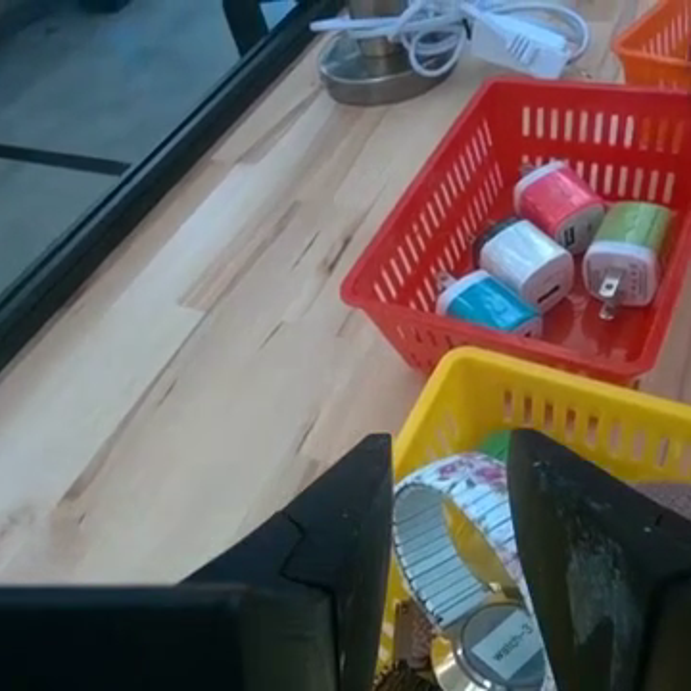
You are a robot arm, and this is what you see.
claw tip to the red basket at (415, 271) distance (mm): 168
